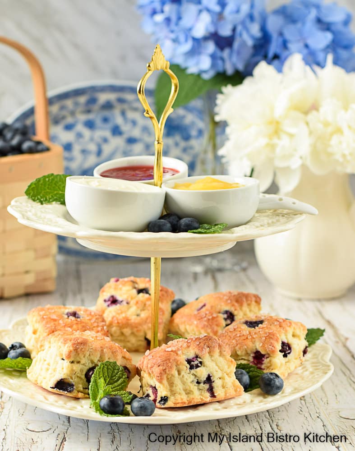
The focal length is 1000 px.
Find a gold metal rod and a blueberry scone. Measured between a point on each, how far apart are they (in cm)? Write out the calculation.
Gold metal rod: pixel (154, 298), depth ≈ 72.8 cm
Blueberry scone: pixel (75, 362), depth ≈ 67.4 cm
Gap in the image plane ≈ 6.5 cm
Depth gap = 72.8 - 67.4 = 5.4 cm
Total distance = √(gap in the image plane² + depth gap²) = √(6.5² + 5.4²) = 8.5 cm
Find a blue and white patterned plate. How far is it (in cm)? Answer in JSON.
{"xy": [113, 132], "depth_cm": 111.4}
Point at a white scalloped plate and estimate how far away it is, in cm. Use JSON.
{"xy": [149, 239], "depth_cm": 62.5}
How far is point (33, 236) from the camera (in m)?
0.958
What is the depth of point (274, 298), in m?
0.970
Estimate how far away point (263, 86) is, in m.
0.891
